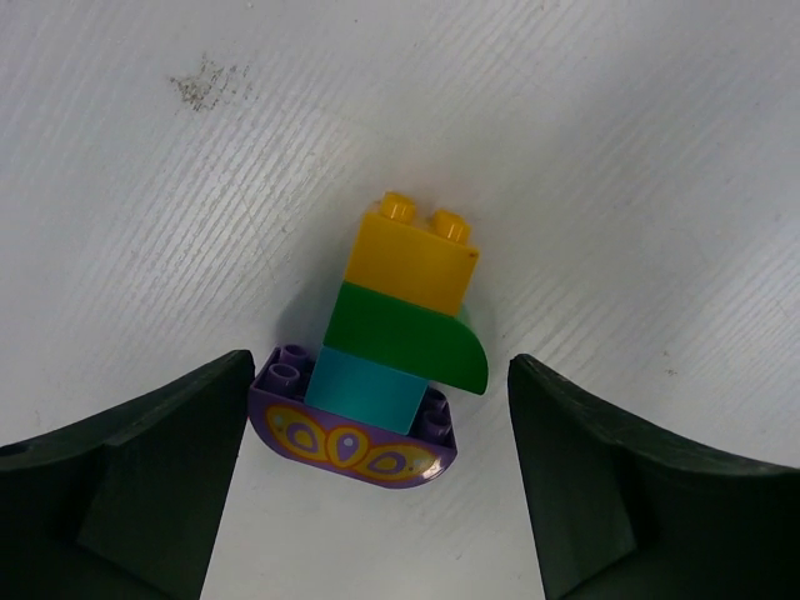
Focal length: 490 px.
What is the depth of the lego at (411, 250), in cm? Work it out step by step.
Physical span ≈ 3.0 cm
Edges: (359, 233), (471, 271)
Apparent span = sqrt((471 - 359)^2 + (271 - 233)^2) = 118 px
Depth = focal length * physical span / apparent span = 490 * 3.0 / 118 = 12.5 cm
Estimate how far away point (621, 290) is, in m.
0.159
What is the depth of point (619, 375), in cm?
16.8
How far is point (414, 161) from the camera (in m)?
0.148
